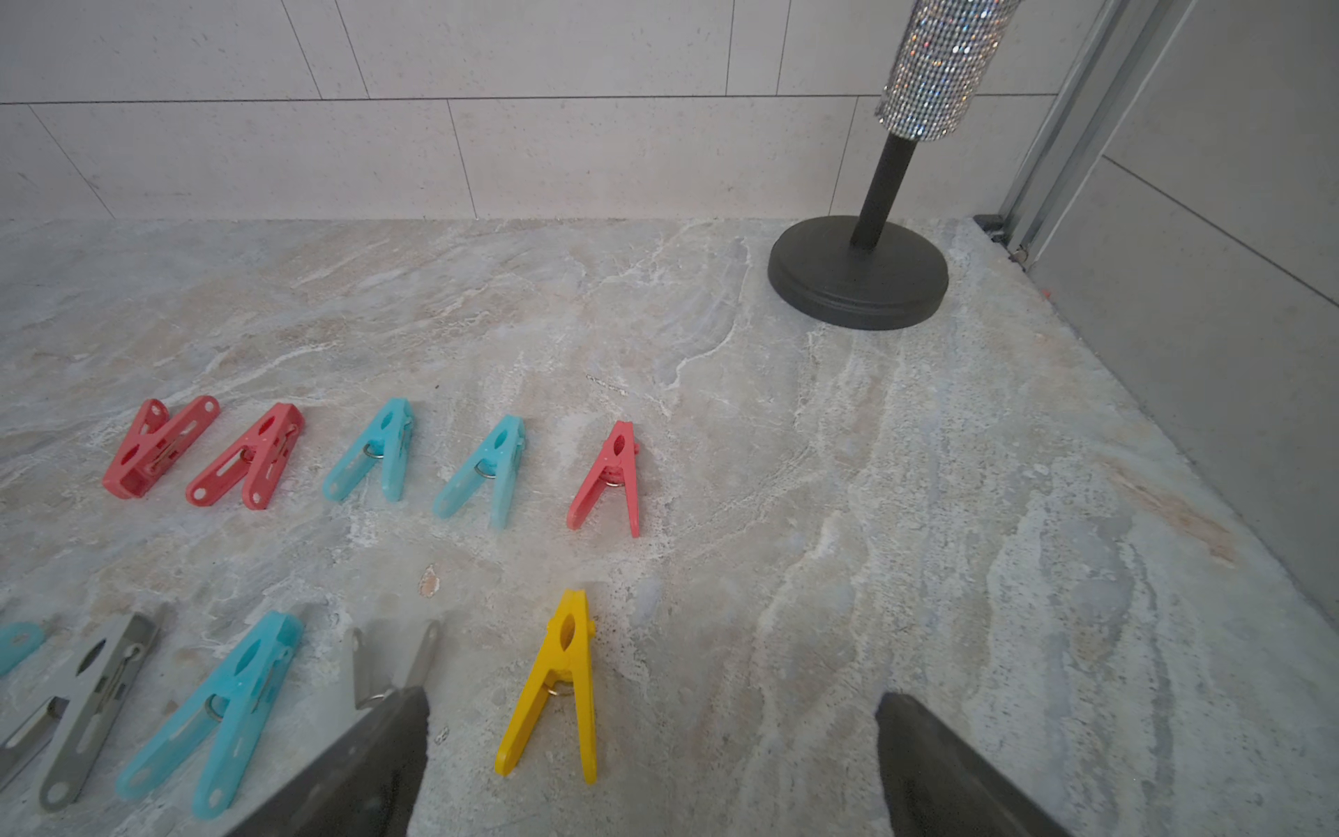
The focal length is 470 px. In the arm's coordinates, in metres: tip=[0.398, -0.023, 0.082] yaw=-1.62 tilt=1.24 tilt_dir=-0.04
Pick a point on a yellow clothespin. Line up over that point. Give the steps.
Yellow clothespin: at (565, 652)
Going straight down, the gripper lands at: (658, 785)
Error right in the picture: about -0.032 m
Error up in the picture: about 0.033 m
Picture right, in the arm's axes = (cos(yaw), sin(yaw)) = (cos(-1.62), sin(-1.62)) = (-0.049, -0.999)
Picture up, in the arm's axes = (-sin(yaw), cos(yaw)) = (0.999, -0.049)
Move = error right * picture right + error up * picture up = -0.032 * (-0.049, -0.999) + 0.033 * (0.999, -0.049) = (0.035, 0.030) m
Goal = tip + move = (0.398, -0.023) + (0.035, 0.030) = (0.433, 0.007) m
Distance to move = sqrt(0.035^2 + 0.030^2) = 0.046 m
Lined up before moving (within 0.02 m)? 0.046 >= 0.02, so no
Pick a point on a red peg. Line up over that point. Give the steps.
Red peg: at (253, 457)
Going straight down, the gripper lands at: (658, 785)
Error right in the picture: about -0.188 m
Error up in the picture: about 0.116 m
Picture right, in the arm's axes = (cos(yaw), sin(yaw)) = (cos(-1.62), sin(-1.62)) = (-0.049, -0.999)
Picture up, in the arm's axes = (-sin(yaw), cos(yaw)) = (0.999, -0.049)
Move = error right * picture right + error up * picture up = -0.188 * (-0.049, -0.999) + 0.116 * (0.999, -0.049) = (0.125, 0.182) m
Goal = tip + move = (0.398, -0.023) + (0.125, 0.182) = (0.523, 0.159) m
Distance to move = sqrt(0.125^2 + 0.182^2) = 0.221 m
Lined up before moving (within 0.02 m)? 0.221 >= 0.02, so no
